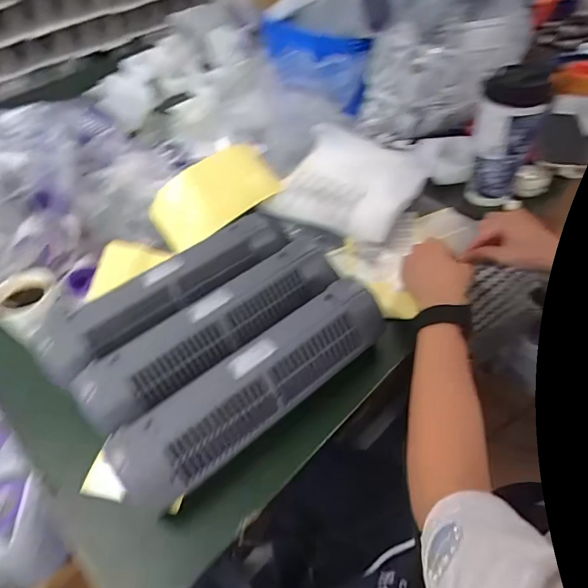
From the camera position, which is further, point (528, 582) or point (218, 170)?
point (218, 170)

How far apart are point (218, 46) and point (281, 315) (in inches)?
36.03

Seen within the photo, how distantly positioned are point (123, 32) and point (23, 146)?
5.373 ft

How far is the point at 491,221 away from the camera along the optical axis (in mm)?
587

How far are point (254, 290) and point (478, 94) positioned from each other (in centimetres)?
56.8

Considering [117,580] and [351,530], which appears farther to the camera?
[351,530]

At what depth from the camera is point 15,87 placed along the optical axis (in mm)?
1769

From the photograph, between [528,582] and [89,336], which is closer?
[528,582]

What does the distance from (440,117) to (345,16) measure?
28.2cm

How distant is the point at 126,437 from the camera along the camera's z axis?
39.2cm

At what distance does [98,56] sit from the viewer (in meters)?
1.856

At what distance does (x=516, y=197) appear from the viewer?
0.684 m

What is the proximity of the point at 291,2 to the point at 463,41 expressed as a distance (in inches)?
16.33

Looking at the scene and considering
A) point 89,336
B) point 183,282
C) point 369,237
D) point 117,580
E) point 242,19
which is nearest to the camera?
point 117,580

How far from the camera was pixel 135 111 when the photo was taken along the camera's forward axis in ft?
3.888

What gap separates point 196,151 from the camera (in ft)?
2.812

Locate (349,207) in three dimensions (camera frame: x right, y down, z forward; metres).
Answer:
(0.082, -0.128, 0.648)

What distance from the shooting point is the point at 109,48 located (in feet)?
6.279

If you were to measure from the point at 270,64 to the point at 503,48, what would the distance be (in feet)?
1.376

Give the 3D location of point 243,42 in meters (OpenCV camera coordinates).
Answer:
(-0.126, -0.623, 1.089)

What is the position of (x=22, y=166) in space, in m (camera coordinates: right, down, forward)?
(-0.399, -0.188, 0.646)

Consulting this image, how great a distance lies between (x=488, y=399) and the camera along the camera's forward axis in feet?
2.476

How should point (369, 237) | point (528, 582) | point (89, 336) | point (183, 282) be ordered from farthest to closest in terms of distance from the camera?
point (369, 237)
point (183, 282)
point (89, 336)
point (528, 582)
